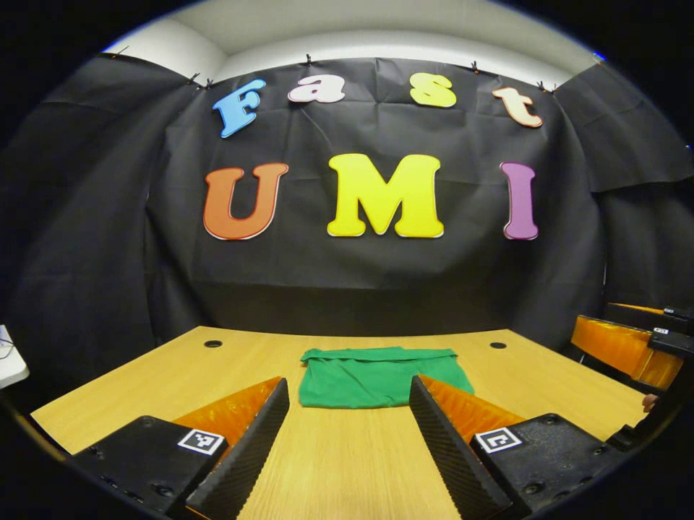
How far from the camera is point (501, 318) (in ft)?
2.345

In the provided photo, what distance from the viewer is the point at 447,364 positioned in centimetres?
42.7

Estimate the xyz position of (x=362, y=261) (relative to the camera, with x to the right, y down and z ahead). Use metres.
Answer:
(0.048, 0.006, 0.718)

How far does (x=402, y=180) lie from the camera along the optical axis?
69.9 cm

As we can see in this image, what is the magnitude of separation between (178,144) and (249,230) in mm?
537

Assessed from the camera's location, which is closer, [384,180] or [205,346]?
[205,346]

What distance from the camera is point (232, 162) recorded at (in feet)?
2.212

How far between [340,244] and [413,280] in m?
0.266

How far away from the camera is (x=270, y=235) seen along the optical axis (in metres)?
0.707

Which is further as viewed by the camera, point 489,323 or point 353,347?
point 489,323

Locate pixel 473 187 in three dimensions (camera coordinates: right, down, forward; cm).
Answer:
(43.3, -28.5, 67.3)

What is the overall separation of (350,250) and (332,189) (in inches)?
9.22

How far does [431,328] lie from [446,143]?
757 millimetres

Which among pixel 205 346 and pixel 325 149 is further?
pixel 325 149

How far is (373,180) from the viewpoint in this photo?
0.702 meters

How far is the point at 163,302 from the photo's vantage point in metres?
0.639

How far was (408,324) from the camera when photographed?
2.439 feet

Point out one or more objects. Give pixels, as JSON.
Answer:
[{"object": "table", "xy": [337, 462]}]
